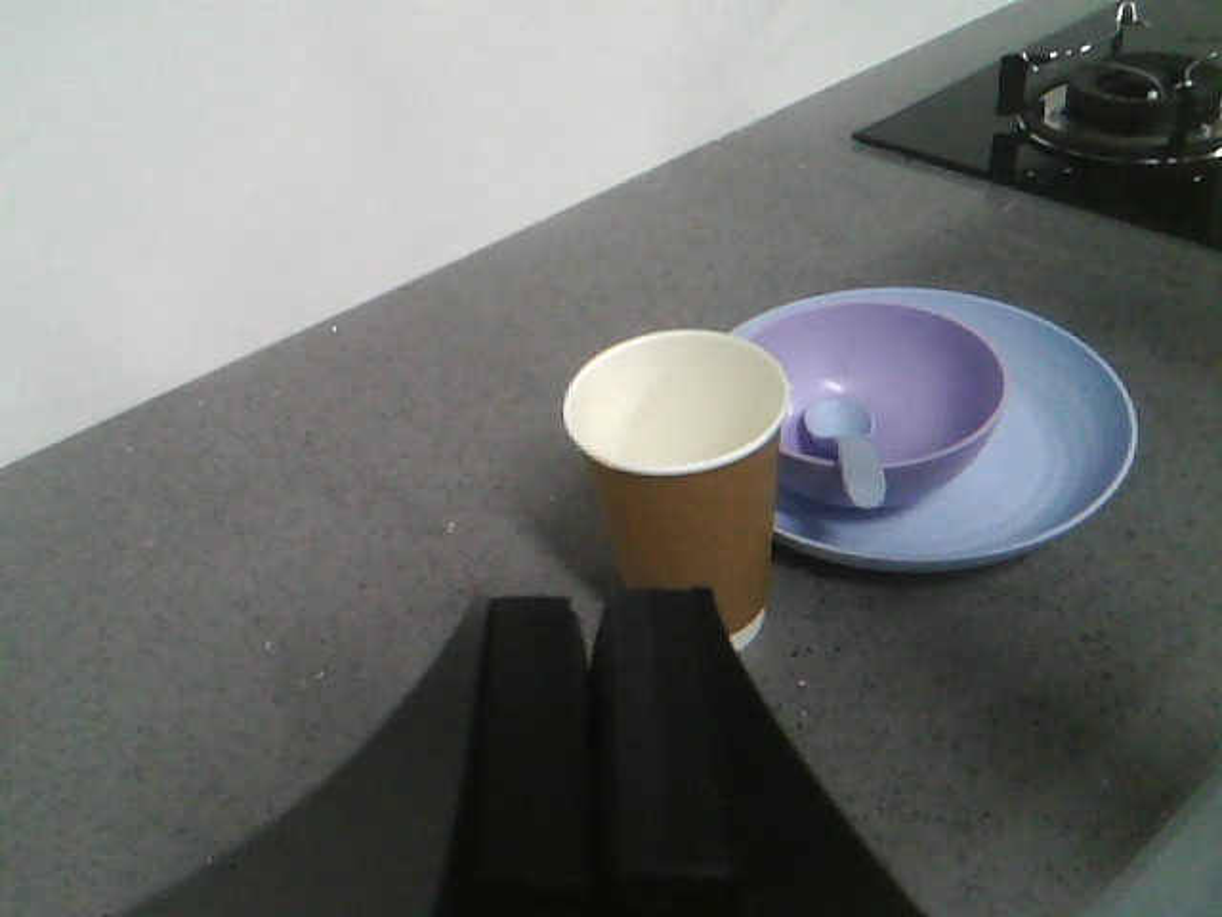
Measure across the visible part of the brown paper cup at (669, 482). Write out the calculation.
Physical size ≈ 7.6 cm
Edge pixels: (591, 474), (777, 495)
Apparent size = √((777 − 591)² + (495 − 474)²) = 187 px
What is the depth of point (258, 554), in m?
0.523
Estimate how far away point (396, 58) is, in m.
0.663
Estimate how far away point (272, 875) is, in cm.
6.8
